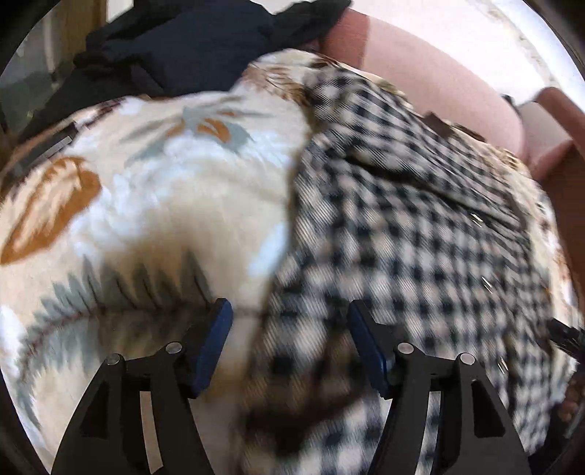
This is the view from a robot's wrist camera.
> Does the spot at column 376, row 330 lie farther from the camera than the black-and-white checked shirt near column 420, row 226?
no
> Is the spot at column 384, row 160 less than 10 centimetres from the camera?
no
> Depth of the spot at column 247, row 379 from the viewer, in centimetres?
9.7 centimetres
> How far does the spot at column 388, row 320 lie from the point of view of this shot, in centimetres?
12.5 centimetres
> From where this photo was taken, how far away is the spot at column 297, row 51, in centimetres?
31.3 centimetres
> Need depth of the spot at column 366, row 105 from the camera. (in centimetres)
20.4 centimetres
